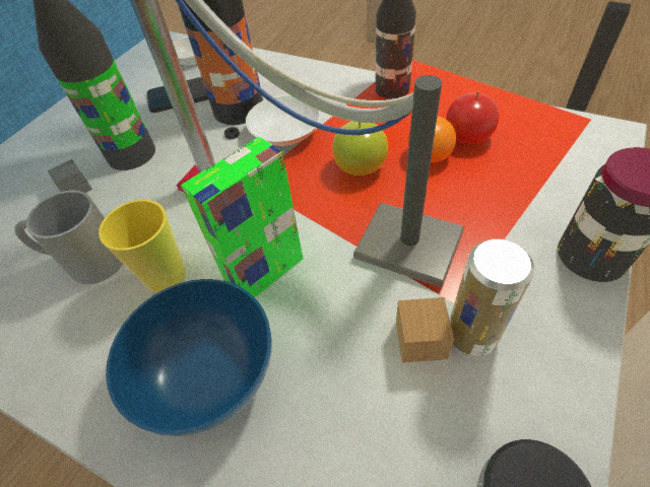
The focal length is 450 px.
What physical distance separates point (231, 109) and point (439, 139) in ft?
1.09

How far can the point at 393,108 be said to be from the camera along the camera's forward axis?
0.41 metres

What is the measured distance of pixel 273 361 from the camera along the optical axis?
1.549 ft

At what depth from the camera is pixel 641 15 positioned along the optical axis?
2.23 m

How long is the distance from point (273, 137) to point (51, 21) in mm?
312

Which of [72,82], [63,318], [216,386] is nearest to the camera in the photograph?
[216,386]

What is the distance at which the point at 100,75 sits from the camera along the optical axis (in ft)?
1.88

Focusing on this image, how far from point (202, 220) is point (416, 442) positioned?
288 mm

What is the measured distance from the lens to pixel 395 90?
73.1cm

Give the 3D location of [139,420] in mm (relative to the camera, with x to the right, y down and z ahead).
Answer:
(-166, 159, 399)

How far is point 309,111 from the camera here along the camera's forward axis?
0.71 meters

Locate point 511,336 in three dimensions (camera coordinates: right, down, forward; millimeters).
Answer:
(197, 98, 470)

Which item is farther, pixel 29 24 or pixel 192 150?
pixel 29 24

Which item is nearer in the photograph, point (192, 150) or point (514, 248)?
point (514, 248)

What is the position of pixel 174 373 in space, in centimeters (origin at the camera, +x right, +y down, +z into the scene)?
(-15.8, 13.7, 46.7)

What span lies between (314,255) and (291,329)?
0.341ft

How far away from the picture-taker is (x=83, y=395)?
465 millimetres

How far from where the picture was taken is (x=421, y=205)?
0.48m

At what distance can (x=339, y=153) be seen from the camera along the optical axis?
597 millimetres

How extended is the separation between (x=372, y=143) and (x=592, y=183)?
258 mm

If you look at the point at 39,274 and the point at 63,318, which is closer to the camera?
the point at 63,318

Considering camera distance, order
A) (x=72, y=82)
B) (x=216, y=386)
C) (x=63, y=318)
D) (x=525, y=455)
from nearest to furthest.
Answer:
(x=525, y=455)
(x=216, y=386)
(x=63, y=318)
(x=72, y=82)

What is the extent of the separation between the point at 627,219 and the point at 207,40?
0.44 metres
